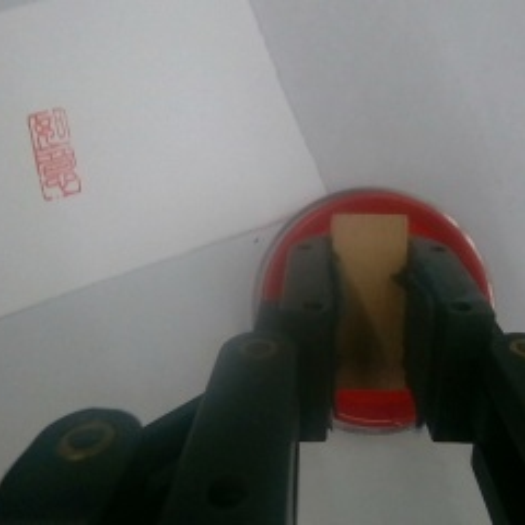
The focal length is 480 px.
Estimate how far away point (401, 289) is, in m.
0.101
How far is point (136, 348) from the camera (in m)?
0.156
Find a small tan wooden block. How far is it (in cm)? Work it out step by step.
Position in the image: (368, 235)
Edges: (369, 215), (369, 388)
Span in the image = 388 - 215 = 173 px
Real span: about 3.7 cm
Depth = focal length * real span / span in the image = 480 * 3.7 / 173 = 10.3 cm
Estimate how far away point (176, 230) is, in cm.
16.2
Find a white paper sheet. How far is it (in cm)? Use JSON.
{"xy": [125, 86], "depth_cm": 16.7}
